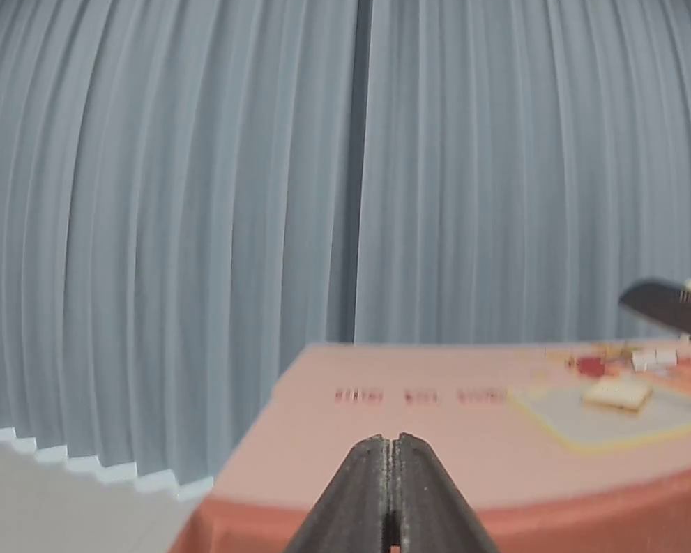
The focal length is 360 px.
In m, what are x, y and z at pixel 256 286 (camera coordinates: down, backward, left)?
(0.036, -1.321, 0.327)

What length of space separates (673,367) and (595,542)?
0.544m

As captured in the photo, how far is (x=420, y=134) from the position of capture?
1.248 meters

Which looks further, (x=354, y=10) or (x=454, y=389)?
(x=354, y=10)

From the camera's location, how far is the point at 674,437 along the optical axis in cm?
27.8

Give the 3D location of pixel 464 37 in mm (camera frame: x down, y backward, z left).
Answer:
(-970, -1243, -467)

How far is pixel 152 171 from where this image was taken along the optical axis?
4.352 ft

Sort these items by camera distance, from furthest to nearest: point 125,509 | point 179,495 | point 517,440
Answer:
point 179,495, point 125,509, point 517,440

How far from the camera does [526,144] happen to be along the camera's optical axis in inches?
48.78

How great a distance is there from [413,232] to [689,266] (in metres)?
1.328

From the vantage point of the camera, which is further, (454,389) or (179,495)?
(179,495)

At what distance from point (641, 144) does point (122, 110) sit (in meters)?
2.235

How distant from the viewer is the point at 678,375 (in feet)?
1.527

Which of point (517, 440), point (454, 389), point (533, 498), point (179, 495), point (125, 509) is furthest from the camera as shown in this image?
point (179, 495)

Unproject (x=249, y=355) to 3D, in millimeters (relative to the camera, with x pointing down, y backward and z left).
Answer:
(297, -1332, 360)

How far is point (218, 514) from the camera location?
0.213 meters

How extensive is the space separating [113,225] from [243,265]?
1.947ft

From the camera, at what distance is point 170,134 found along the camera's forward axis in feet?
4.339

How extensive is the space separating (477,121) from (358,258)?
0.691m

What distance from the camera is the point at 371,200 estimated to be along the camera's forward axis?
1.253 meters

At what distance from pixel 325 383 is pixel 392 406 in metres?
0.130

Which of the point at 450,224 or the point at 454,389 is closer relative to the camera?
the point at 454,389

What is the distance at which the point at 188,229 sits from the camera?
4.353ft
